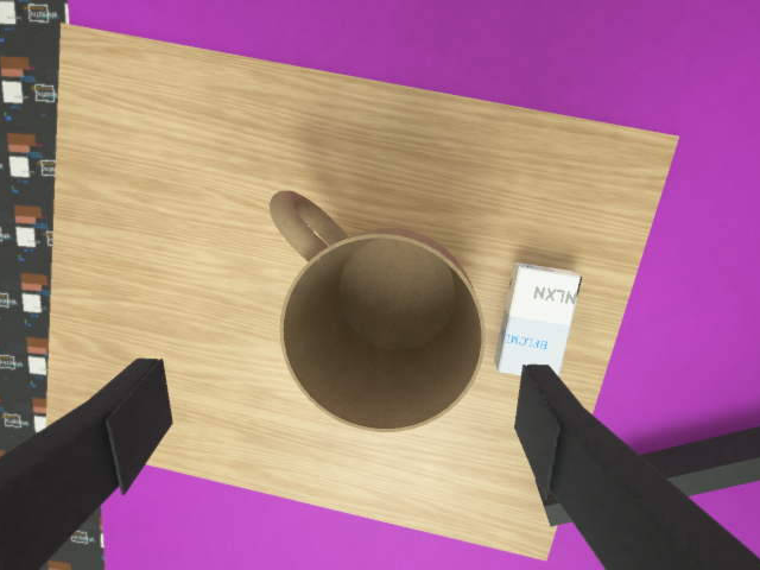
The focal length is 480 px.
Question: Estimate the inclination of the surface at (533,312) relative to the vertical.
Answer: 90 deg.

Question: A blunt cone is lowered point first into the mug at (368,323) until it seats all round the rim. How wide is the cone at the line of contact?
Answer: 7.3 cm.

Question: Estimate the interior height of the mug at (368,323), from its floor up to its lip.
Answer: 7.2 cm.

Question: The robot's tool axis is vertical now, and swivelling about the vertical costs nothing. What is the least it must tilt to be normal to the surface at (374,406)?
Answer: 89 deg.

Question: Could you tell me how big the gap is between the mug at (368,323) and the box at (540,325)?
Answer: 2.1 cm.

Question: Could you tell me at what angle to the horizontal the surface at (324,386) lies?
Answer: 89 deg.

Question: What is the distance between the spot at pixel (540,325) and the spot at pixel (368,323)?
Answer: 8.6 cm.

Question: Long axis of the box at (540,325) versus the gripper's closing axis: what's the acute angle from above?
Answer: 83 deg.

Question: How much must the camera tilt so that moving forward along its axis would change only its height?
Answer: 13 deg.

